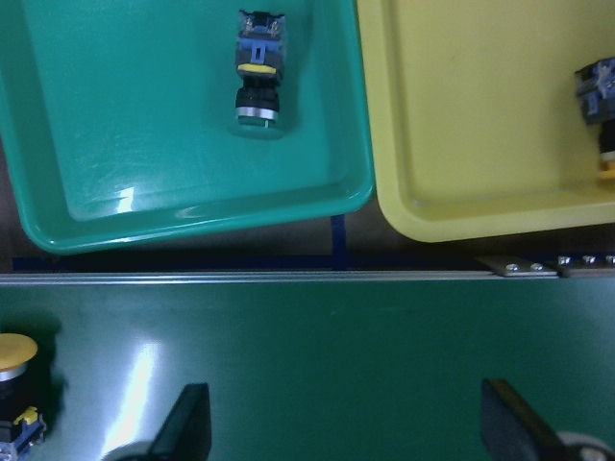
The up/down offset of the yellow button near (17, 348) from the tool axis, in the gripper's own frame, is 23 mm down.
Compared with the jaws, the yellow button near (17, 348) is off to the left.
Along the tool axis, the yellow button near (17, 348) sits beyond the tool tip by 99 mm.
